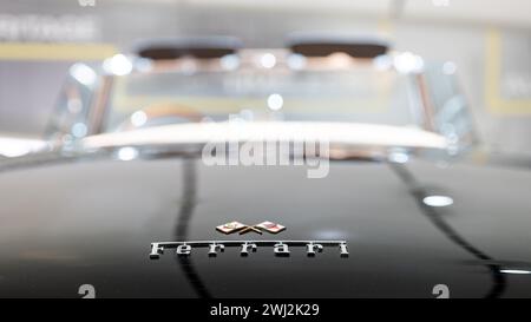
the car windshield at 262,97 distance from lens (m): 4.44
